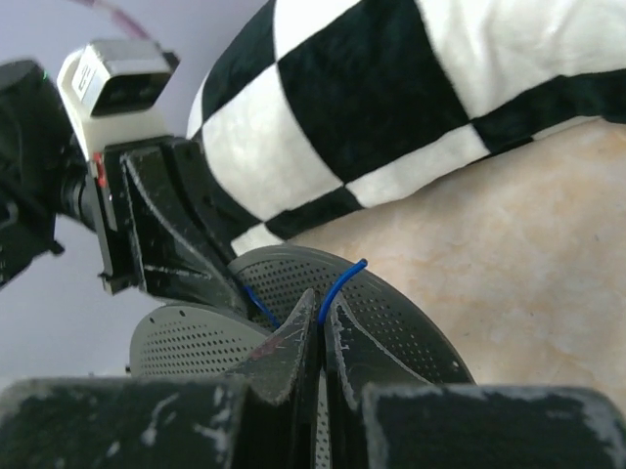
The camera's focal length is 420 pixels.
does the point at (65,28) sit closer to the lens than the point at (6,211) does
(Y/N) N
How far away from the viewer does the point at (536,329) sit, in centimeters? 35.9 centimetres
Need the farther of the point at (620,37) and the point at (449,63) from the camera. The point at (449,63)
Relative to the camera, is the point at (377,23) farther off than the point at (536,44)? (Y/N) Y
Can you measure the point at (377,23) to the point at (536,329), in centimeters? 29.9 centimetres
